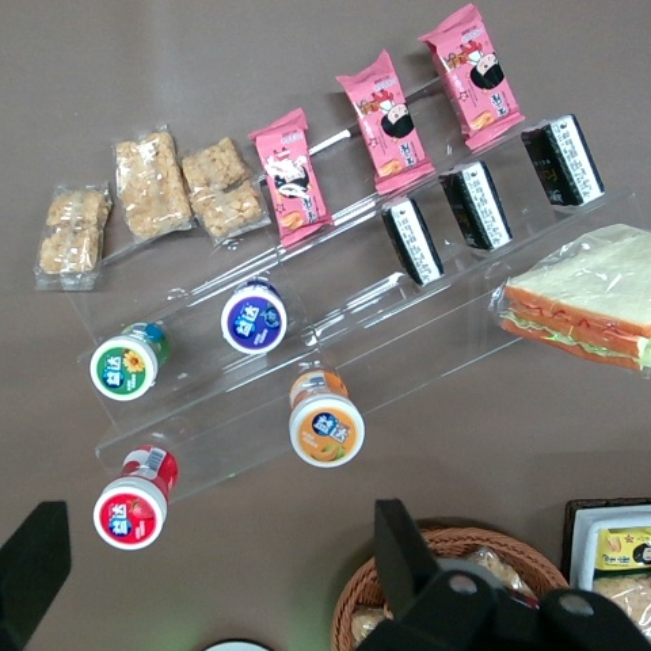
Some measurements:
1. To get the tool pointing straight at the red-lidded canister near 133,513, which way do I go and by how much (cm)?
8.9 centimeters to the left / 12.3 centimeters down
2. can u tell if the orange-lidded canister near 324,427 is left or right of gripper
right
3. What forward advance puts the fingertips level with the orange-lidded canister near 324,427 (cm)?
22.6 centimeters
4. How far forward must the end effector still travel before its fingertips draw even with the red-lidded canister near 133,513 (cm)?
23.4 centimeters
